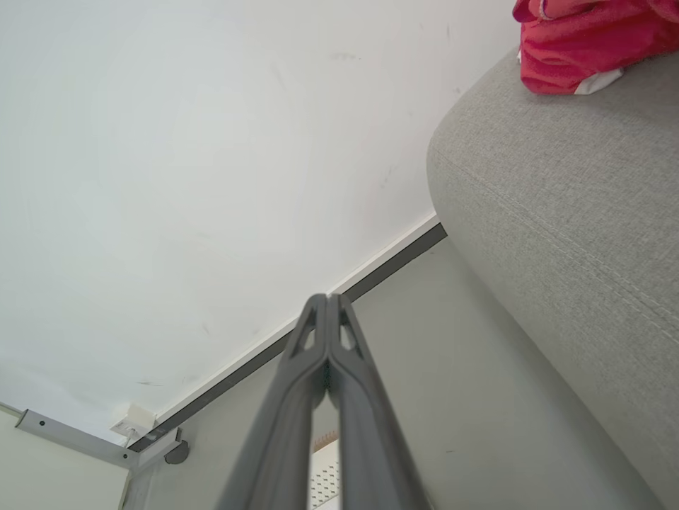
how far between point (572, 52) and point (320, 236)
[cm]
Answer: 55.8
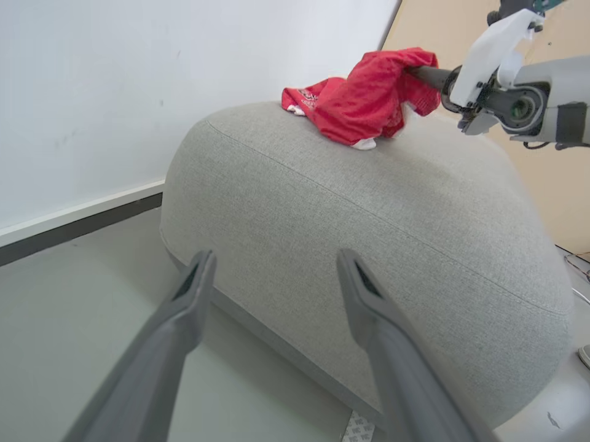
how far between point (88, 204) and point (579, 190)
[cm]
Answer: 180.2
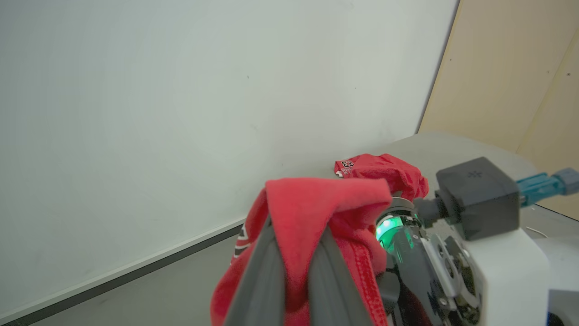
how far between point (41, 182) and point (117, 23)
[cm]
Answer: 38.5
